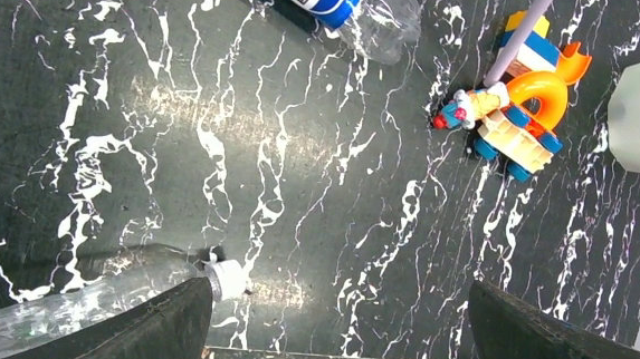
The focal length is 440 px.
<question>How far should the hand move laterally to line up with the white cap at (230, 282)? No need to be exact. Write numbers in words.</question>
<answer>Left nine centimetres</answer>
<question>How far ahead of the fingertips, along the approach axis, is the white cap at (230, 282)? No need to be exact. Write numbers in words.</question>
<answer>Eleven centimetres</answer>
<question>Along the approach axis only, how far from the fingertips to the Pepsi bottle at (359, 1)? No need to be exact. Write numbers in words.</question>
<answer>Twenty-nine centimetres</answer>
